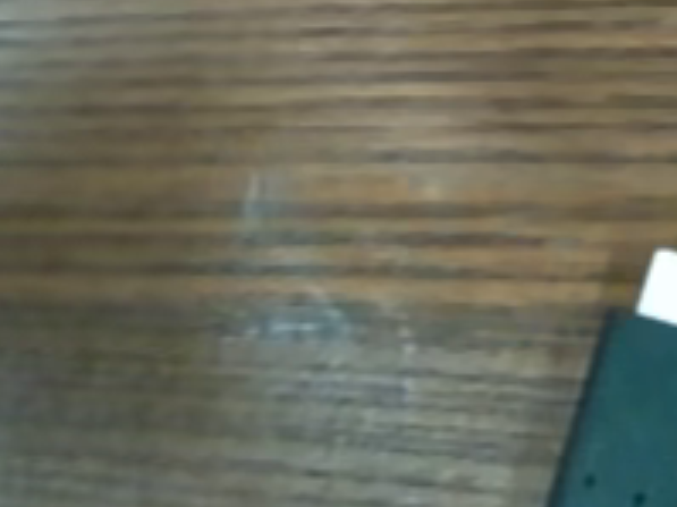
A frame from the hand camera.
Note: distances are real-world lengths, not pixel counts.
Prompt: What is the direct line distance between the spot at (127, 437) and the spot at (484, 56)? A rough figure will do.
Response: 0.05 m

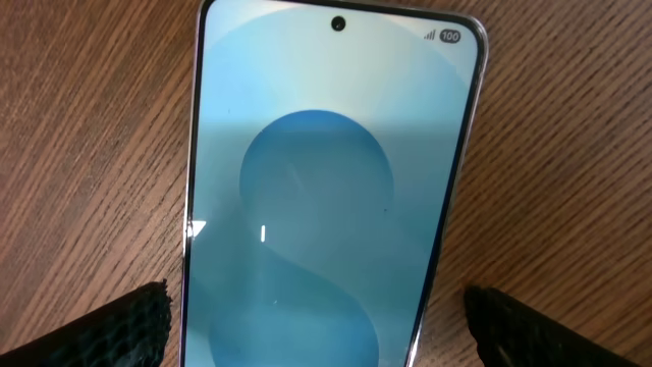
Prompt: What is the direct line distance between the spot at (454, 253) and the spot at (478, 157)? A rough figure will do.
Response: 0.03 m

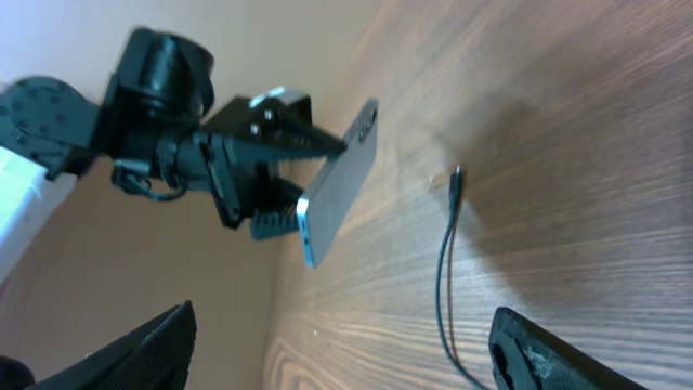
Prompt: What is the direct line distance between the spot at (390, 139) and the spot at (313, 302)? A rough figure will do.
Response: 0.33 m

